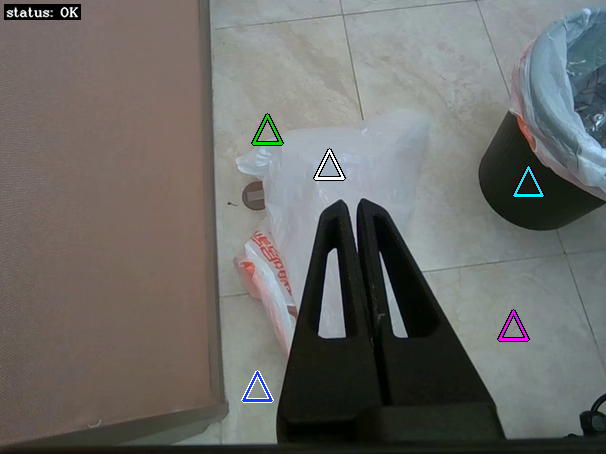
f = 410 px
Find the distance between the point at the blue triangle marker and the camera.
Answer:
Looks like 640 millimetres.
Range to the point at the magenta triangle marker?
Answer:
665 millimetres, roughly.
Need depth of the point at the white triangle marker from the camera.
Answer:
I'd estimate 595 millimetres.
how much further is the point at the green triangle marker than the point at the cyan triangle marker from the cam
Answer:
Approximately 220 millimetres.
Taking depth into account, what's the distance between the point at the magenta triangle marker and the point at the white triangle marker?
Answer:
About 405 millimetres apart.
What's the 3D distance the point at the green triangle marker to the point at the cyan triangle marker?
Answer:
Roughly 482 millimetres.
